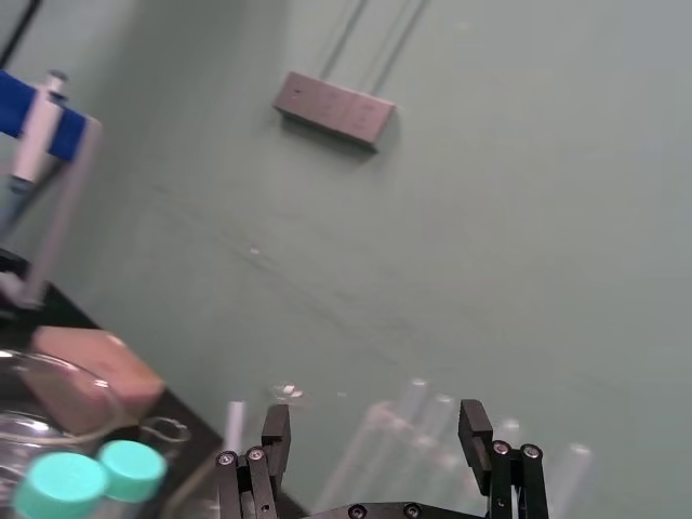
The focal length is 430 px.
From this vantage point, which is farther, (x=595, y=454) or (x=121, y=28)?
(x=121, y=28)

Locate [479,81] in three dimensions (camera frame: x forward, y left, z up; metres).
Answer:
(0.789, -0.241, 0.345)

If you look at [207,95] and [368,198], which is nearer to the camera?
[368,198]

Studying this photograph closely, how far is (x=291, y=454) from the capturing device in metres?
0.785

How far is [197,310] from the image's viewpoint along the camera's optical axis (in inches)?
36.39

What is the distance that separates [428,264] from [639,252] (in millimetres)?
324

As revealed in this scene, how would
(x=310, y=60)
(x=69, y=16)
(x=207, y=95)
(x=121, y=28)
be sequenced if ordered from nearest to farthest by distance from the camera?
(x=310, y=60) < (x=207, y=95) < (x=121, y=28) < (x=69, y=16)

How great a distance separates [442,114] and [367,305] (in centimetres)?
38.9

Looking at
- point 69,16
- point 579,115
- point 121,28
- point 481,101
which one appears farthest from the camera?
point 69,16

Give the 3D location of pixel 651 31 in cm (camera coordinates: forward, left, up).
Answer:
(69.9, -49.8, 38.8)

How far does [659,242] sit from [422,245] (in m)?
0.363

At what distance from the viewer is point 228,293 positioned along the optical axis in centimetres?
90.3

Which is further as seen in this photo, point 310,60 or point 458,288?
point 310,60

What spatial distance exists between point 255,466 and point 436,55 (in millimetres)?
863

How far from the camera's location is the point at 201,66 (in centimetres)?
106.0

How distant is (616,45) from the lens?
0.713m

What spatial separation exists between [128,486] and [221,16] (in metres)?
1.153

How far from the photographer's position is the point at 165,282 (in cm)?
97.1

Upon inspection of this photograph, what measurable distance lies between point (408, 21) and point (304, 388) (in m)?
0.766

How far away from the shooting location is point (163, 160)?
3.434ft

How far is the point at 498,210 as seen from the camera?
73.3cm

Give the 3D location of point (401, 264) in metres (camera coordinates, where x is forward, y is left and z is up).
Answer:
(0.778, -0.094, 0.004)

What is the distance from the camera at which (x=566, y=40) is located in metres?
0.746
